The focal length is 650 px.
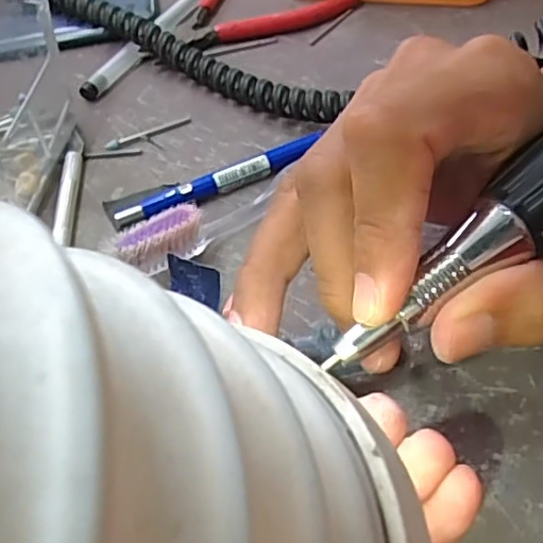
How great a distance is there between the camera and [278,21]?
1.158 ft

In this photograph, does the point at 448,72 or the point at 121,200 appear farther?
the point at 121,200

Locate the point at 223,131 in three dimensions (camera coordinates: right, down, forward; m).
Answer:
(-0.022, -0.068, 0.307)

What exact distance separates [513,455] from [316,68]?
220mm

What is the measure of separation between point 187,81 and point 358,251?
0.217 meters

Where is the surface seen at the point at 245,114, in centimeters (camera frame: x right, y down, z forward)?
(-1.2, -7.8, 31.3)

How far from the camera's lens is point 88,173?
0.297 m

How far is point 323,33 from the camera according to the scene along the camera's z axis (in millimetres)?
354

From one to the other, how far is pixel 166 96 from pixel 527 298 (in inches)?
9.22

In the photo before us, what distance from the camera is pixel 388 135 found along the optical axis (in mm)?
136

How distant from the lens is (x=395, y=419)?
0.470 ft

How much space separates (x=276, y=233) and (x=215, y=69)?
0.178 meters

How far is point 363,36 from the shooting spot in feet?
1.152

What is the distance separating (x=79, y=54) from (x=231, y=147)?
130mm

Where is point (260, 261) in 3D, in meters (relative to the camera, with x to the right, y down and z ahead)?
(-0.002, -0.003, 0.170)

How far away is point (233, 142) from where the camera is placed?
30.1 cm

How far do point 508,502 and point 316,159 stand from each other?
0.114 m

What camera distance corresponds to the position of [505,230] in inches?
6.01

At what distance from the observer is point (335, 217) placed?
155 mm
